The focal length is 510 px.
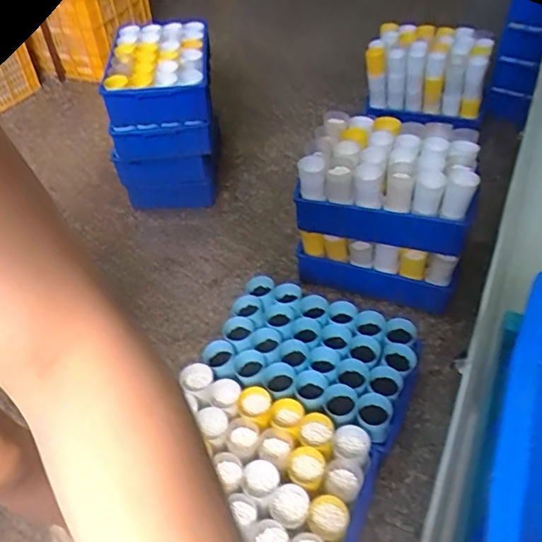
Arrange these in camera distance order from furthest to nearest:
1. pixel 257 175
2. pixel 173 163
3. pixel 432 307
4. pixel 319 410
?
pixel 257 175 > pixel 173 163 > pixel 432 307 > pixel 319 410

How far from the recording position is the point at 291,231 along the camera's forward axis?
1401mm

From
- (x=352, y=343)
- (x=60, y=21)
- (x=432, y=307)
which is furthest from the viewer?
(x=60, y=21)

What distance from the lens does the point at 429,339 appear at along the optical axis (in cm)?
116.6

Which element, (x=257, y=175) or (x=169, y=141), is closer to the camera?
(x=169, y=141)

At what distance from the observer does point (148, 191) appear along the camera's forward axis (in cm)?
137.4

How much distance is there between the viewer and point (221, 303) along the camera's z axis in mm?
1264

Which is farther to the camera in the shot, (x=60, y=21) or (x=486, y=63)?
(x=60, y=21)

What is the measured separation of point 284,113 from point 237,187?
1.549 feet

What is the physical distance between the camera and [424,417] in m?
1.057

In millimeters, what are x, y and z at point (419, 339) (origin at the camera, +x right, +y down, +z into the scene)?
(339, 157, 1158)

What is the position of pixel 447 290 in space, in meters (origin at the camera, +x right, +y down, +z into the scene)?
(0.408, 0.045, 1.177)

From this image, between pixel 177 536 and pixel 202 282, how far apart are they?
1.137 metres

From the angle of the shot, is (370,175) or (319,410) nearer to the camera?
(319,410)

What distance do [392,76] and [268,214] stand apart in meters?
0.557

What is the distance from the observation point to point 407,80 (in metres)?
1.456

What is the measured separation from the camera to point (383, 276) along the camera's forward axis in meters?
1.213

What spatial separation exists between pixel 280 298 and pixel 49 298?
2.918 feet

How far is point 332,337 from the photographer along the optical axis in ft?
3.413

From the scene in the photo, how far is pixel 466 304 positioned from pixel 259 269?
0.519 m

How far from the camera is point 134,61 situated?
4.222ft

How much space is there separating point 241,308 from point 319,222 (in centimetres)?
27.1

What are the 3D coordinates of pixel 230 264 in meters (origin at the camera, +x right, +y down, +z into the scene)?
(-0.109, -0.016, 1.370)
